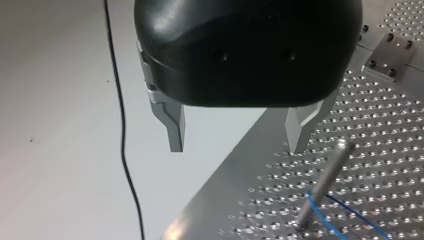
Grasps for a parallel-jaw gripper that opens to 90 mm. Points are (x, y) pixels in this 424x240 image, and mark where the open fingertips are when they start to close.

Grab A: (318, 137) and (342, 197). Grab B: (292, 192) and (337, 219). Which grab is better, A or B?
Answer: A

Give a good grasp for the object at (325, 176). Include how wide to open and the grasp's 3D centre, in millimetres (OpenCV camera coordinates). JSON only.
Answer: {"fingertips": [[309, 161], [353, 182]], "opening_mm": 34, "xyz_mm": [86, 32, 228]}

